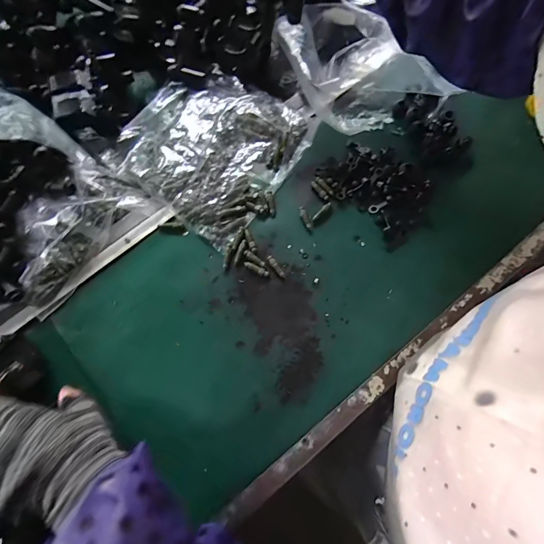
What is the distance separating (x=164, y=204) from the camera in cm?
38.5

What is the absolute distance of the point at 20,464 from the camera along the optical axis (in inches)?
8.92

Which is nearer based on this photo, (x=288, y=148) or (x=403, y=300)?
(x=403, y=300)

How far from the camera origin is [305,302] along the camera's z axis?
1.188 ft

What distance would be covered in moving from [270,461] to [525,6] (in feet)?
1.369

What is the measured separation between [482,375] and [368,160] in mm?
257

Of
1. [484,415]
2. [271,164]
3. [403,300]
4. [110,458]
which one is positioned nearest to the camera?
[484,415]

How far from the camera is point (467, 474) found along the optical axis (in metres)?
0.196

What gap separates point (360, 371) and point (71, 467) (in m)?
0.255

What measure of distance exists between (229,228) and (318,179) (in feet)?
0.386

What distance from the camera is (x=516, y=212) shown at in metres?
0.382

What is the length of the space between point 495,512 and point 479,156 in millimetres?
361

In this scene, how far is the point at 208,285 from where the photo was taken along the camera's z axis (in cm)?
36.7

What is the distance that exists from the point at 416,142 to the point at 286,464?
14.77 inches

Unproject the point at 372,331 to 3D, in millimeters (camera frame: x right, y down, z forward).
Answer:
(105, 62, 355)

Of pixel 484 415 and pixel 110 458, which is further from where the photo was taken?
pixel 110 458

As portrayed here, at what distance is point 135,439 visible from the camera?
1.070 ft

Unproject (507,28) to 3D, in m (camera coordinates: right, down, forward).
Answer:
(0.175, -0.182, 0.252)

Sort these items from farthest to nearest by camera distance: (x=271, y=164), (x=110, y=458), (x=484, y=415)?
(x=271, y=164) > (x=110, y=458) > (x=484, y=415)

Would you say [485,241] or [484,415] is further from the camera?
[485,241]

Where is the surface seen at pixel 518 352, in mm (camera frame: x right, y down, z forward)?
(159, 52, 218)

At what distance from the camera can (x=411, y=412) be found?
0.265 meters

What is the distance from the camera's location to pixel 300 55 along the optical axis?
352 mm
